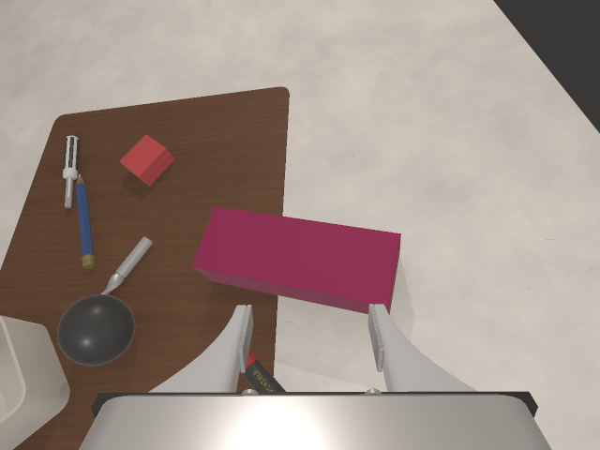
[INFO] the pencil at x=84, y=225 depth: 392 millimeters.
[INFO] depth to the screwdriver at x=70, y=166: 424 millimeters.
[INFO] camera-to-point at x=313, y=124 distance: 398 millimeters.
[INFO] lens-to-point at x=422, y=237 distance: 326 millimeters.
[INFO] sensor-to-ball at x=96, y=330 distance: 295 millimeters.
